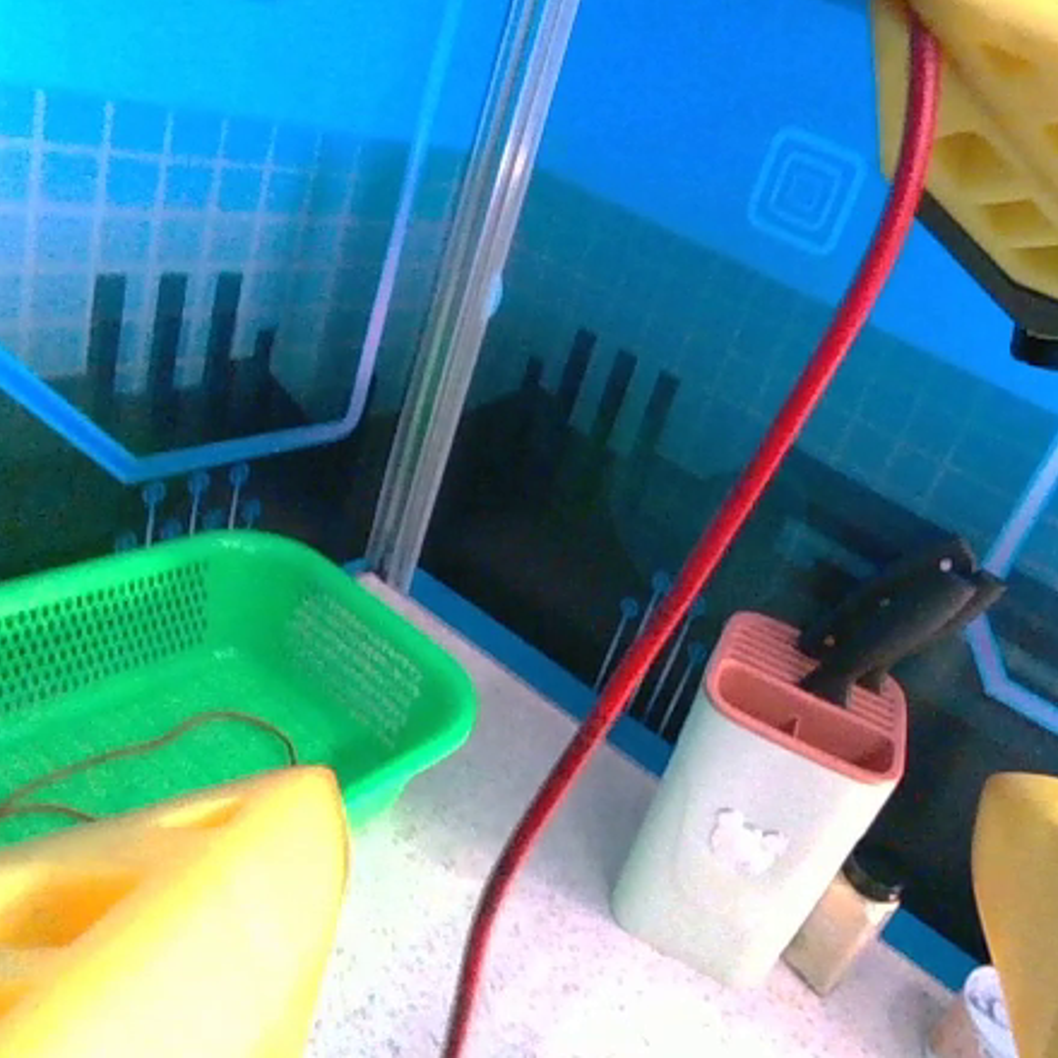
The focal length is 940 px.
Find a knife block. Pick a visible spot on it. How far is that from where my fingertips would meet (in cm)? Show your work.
Where the fingertips would meet: at (656, 823), depth ≈ 9.3 cm
Knife block: at (780, 775), depth ≈ 55.4 cm
Forward = object depth − fingertip depth = 55.4 − 9.3 = 46.1 cm
Right of the fingertips ≈ 7.9 cm
Down from the fingertips ≈ 14.1 cm
Straight-line distance = √(forward² + right² + down²) = √(46.1² + 7.9² + 14.1²) = 48.9 cm
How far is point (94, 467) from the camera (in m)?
0.630
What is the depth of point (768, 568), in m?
0.762
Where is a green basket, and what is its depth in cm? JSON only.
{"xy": [6, 684], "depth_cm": 58.9}
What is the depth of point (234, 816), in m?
0.079
